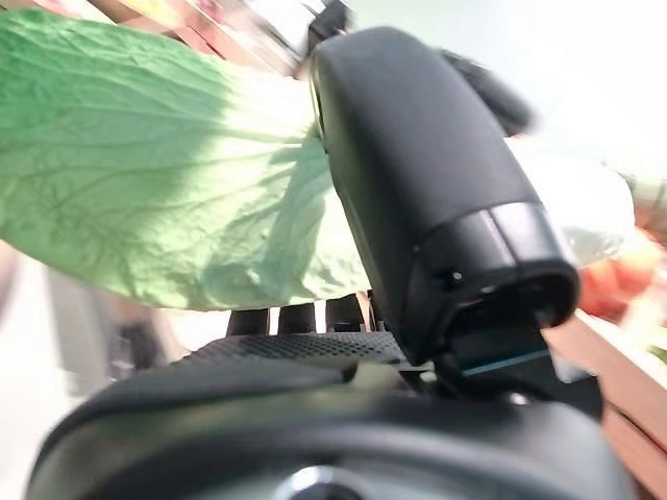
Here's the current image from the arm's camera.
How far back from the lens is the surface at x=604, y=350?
Approximately 38.5 centimetres.
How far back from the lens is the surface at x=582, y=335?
Approximately 40.2 centimetres.
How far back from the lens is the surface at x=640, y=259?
Approximately 43.4 centimetres.
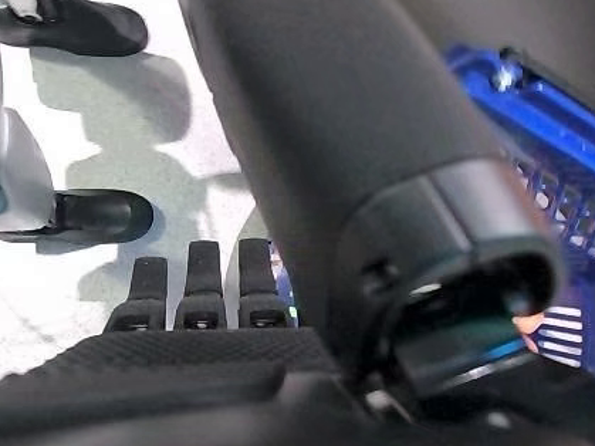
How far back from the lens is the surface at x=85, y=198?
Approximately 47.4 centimetres.
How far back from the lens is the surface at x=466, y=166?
Approximately 5.8 centimetres.
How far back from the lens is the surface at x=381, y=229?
Approximately 5.5 centimetres.
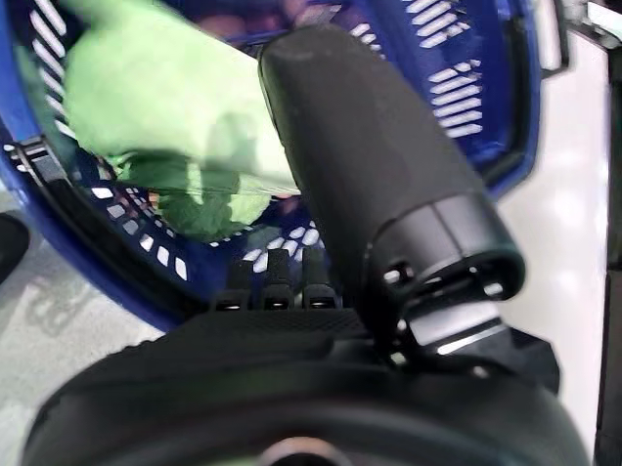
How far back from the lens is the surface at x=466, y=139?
Approximately 36.0 centimetres.
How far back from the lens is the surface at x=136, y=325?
Approximately 46.5 centimetres.
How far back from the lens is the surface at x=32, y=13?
Approximately 17.0 centimetres.
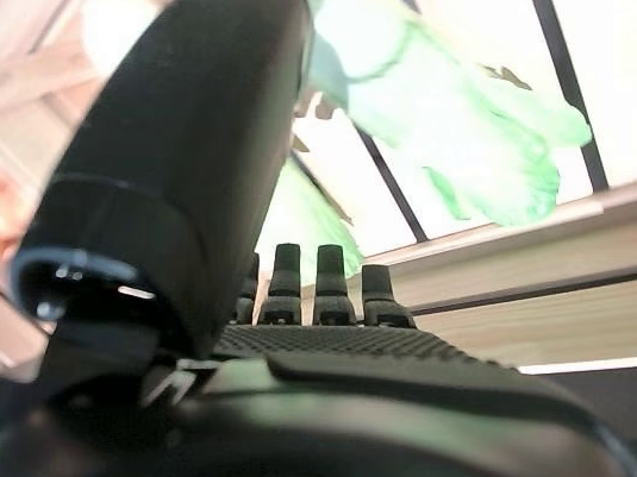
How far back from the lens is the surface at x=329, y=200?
Approximately 37.3 centimetres.
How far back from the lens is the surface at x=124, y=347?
Approximately 5.3 centimetres.
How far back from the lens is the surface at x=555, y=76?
Approximately 26.5 centimetres.
